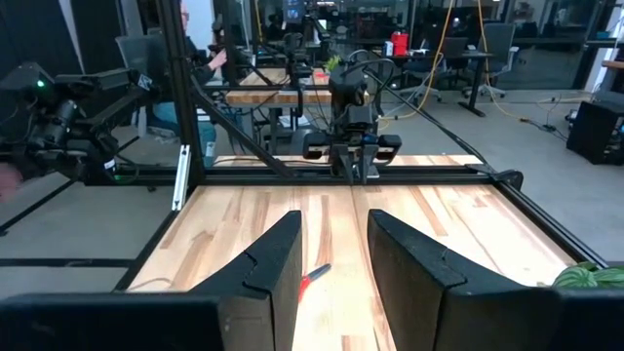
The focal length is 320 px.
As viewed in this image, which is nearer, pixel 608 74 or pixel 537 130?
pixel 608 74

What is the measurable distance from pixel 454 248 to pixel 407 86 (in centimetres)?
443.8

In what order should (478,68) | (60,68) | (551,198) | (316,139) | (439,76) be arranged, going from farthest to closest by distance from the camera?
(439,76) → (478,68) → (60,68) → (551,198) → (316,139)

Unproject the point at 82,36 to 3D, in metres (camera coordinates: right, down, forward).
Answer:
(-2.227, -1.341, 3.068)

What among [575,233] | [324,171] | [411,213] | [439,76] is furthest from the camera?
[439,76]

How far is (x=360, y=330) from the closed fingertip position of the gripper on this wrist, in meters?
0.363

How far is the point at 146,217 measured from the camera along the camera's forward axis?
2.159m

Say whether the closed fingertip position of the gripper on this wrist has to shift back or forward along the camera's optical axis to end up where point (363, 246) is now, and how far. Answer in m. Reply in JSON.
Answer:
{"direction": "forward", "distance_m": 0.460}

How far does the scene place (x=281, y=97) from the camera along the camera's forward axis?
170.3cm

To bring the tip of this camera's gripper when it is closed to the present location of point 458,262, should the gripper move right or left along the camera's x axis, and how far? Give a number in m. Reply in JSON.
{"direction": "right", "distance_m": 0.022}

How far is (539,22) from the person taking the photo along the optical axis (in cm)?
447.4

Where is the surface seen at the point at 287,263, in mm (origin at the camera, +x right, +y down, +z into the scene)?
(-5, 21, 73)

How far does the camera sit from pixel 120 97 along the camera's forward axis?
841 mm

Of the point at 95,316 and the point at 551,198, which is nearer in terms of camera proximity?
the point at 95,316

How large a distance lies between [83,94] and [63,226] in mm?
1846

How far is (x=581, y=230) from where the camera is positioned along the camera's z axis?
78.06 inches

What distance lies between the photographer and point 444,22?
12.925 ft

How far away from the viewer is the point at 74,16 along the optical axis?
2959 mm

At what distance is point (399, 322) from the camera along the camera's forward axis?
0.088 metres

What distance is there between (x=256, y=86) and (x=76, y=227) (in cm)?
150.7

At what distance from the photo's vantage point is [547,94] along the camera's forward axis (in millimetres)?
4811

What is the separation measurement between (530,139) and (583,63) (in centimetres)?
228.7

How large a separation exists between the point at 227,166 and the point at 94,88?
0.348 metres

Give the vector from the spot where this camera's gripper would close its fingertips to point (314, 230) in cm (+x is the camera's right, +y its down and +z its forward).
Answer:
(-0.3, 9.0, 50.0)

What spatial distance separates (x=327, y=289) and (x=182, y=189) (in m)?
0.403

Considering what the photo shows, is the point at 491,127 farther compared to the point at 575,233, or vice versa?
the point at 491,127

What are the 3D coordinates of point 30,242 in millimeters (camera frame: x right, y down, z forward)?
(-1712, 419, 1923)
